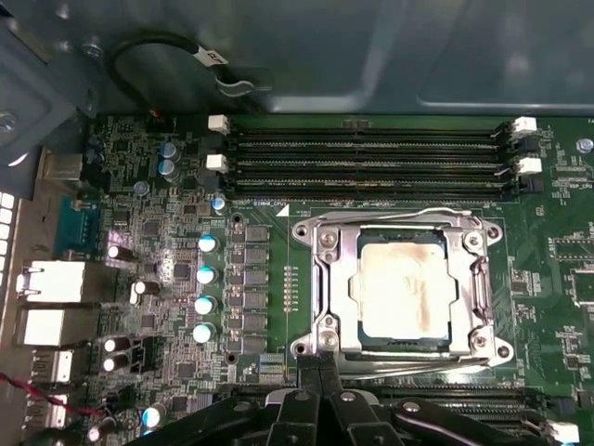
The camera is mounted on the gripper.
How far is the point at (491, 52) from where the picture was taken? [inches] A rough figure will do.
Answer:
6 in
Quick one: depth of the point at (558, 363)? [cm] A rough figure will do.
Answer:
17 cm
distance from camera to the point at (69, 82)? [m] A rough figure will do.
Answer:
0.14 m
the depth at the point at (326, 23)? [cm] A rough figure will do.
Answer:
14 cm
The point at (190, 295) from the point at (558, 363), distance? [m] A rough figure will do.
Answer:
0.17 m
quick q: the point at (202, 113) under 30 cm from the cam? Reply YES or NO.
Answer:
YES
